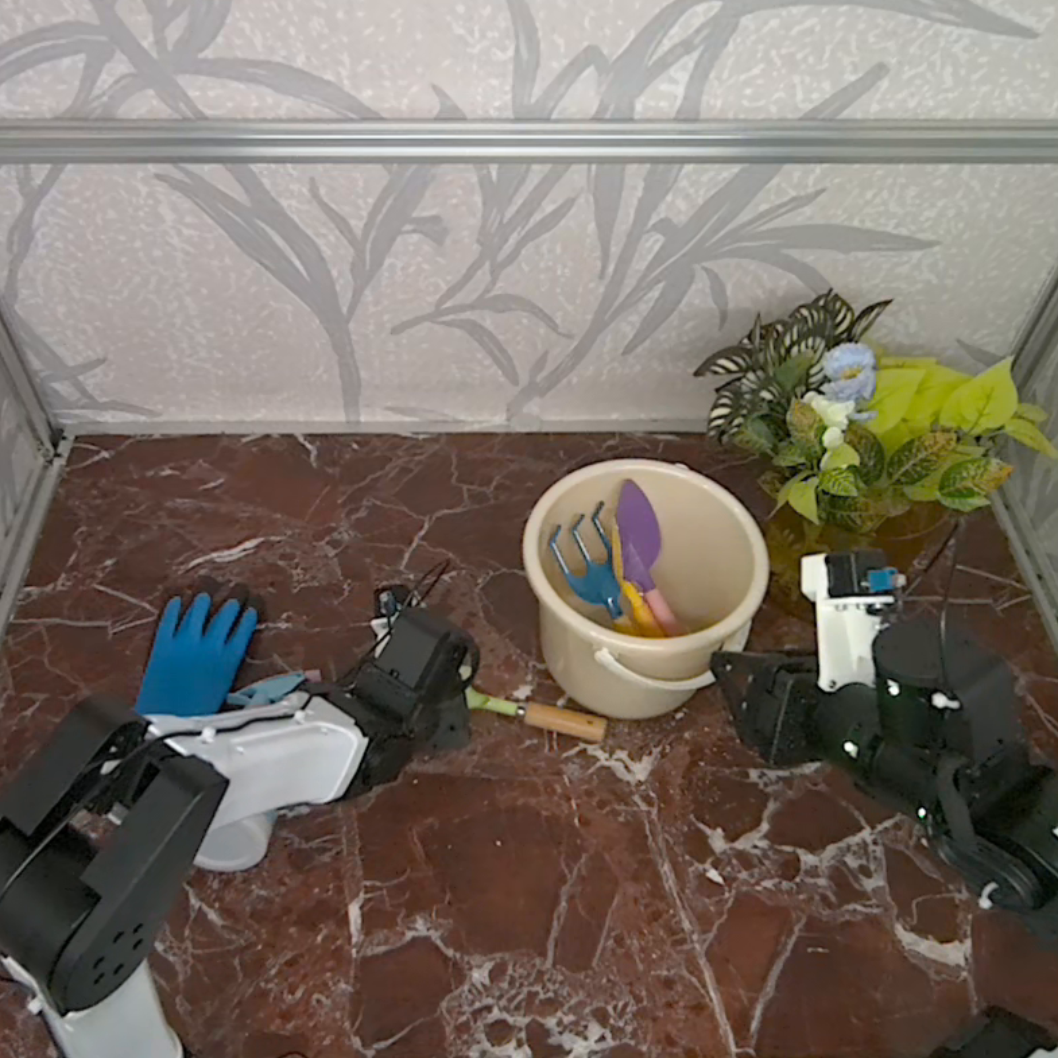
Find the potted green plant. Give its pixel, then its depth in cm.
(861, 441), 92.2 cm
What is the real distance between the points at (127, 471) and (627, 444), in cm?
60.7
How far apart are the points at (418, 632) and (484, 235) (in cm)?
51.1
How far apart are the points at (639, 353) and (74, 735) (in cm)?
85.1
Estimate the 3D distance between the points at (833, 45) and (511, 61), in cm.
29.9
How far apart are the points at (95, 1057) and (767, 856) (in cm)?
58.2
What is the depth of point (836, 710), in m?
0.64
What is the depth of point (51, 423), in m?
1.25
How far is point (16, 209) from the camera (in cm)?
103.3
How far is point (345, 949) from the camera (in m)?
0.84
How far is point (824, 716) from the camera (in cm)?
64.2
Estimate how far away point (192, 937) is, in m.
0.85
